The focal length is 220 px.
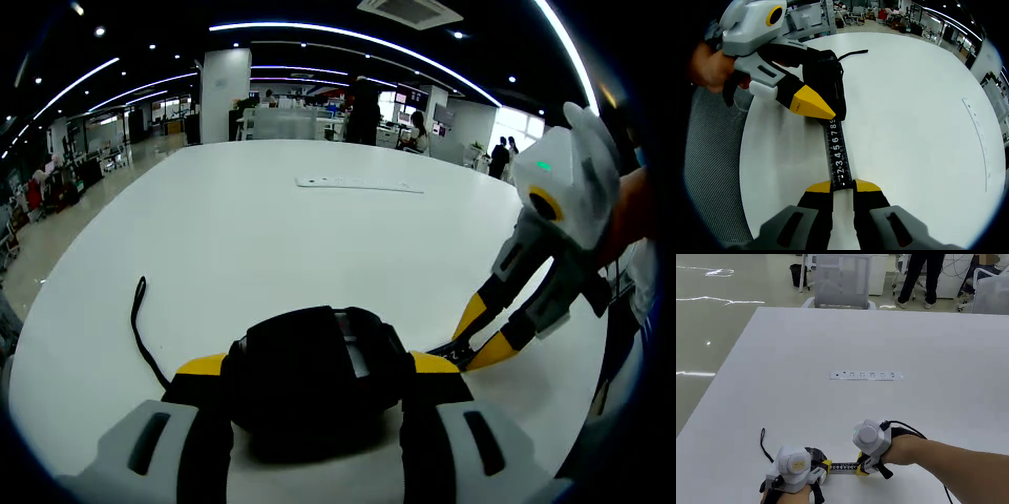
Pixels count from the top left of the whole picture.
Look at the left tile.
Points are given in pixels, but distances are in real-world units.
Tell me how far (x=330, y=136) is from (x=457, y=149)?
2277mm

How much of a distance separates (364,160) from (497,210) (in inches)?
17.97

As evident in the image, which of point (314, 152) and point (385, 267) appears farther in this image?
point (314, 152)

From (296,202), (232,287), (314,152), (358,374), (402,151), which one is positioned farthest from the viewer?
(402,151)

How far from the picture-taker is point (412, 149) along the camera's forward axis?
269.5 centimetres

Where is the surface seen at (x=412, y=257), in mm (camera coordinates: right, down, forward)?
(107, 2, 263)

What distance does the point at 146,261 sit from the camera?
0.647 ft

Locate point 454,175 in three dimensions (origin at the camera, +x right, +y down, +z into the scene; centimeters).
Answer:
(53.7, -33.8, 77.6)

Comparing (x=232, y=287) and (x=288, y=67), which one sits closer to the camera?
(x=232, y=287)

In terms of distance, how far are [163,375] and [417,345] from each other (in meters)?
0.201

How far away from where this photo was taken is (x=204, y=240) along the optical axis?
243 mm

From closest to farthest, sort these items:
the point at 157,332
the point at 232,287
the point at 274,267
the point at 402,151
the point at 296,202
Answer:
1. the point at 157,332
2. the point at 232,287
3. the point at 274,267
4. the point at 296,202
5. the point at 402,151

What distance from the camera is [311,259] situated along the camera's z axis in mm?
238

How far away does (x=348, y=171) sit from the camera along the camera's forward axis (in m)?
0.526

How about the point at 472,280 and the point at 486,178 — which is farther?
the point at 486,178

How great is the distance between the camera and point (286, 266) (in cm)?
22.5

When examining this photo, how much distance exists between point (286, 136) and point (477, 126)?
6.129 metres

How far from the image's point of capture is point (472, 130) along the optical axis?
452.4 cm

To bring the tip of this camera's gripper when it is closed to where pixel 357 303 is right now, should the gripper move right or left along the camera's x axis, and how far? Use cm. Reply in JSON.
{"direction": "right", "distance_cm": 2.5}

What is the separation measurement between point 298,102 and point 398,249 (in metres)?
6.088

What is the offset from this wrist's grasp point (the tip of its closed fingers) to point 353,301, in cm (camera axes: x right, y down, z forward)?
(2.1, -1.8, 8.3)

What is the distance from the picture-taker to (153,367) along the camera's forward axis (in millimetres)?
110

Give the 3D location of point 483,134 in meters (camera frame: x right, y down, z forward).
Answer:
(4.341, -3.379, 4.261)

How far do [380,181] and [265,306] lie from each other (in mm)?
416

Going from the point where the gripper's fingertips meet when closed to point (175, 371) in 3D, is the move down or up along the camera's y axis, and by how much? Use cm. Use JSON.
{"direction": "down", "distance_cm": 2.5}

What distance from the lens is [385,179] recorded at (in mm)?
519

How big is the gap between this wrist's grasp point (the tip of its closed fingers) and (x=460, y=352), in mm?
113
